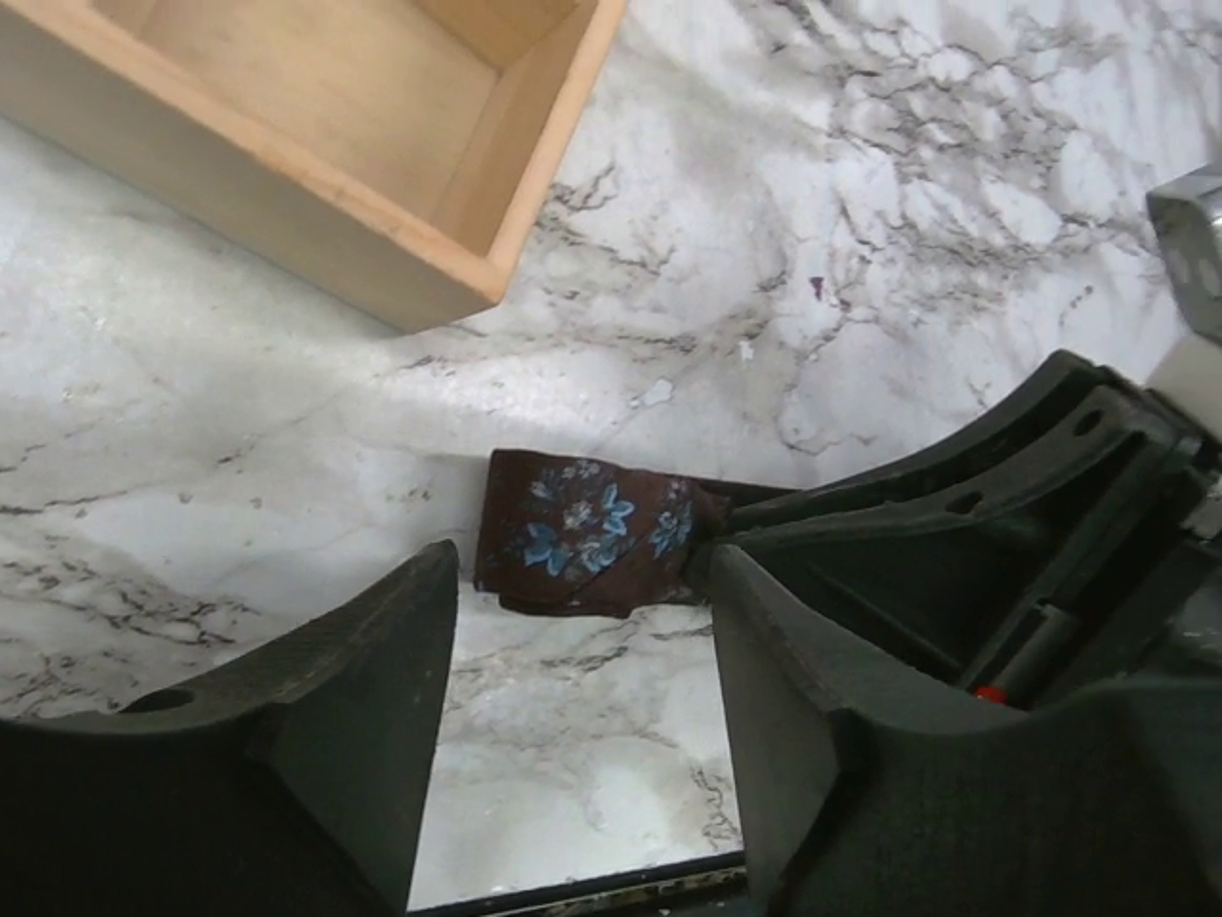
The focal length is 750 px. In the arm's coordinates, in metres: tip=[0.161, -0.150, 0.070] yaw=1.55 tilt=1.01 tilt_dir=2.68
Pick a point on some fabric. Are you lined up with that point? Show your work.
Fabric: at (583, 535)
Spot straight below the gripper: (518, 549)
Error right in the image: about 0.014 m
Error up in the image: about 0.002 m
Image right, in the arm's axes = (cos(yaw), sin(yaw)) = (cos(1.55), sin(1.55)) = (0.021, 1.000)
Image up, in the arm's axes = (-sin(yaw), cos(yaw)) = (-1.000, 0.021)
Move = error right * image right + error up * image up = 0.014 * (0.021, 1.000) + 0.002 * (-1.000, 0.021) = (-0.002, 0.014) m
Goal = tip + move = (0.161, -0.150) + (-0.002, 0.014) = (0.159, -0.136) m
Length of the move = sqrt((-0.002)^2 + 0.014^2) = 0.014 m
Lined up (within 0.02 m)? 0.014 < 0.02, so yes
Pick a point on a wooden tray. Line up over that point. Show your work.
Wooden tray: at (375, 144)
Spot straight below the gripper: (518, 549)
Error right in the image: about -0.025 m
Error up in the image: about 0.099 m
Image right, in the arm's axes = (cos(yaw), sin(yaw)) = (cos(1.55), sin(1.55)) = (0.021, 1.000)
Image up, in the arm's axes = (-sin(yaw), cos(yaw)) = (-1.000, 0.021)
Move = error right * image right + error up * image up = -0.025 * (0.021, 1.000) + 0.099 * (-1.000, 0.021) = (-0.100, -0.023) m
Goal = tip + move = (0.161, -0.150) + (-0.100, -0.023) = (0.061, -0.173) m
Length of the move = sqrt((-0.100)^2 + (-0.023)^2) = 0.103 m
Lined up already (within 0.02 m)? 0.103 >= 0.02, so no
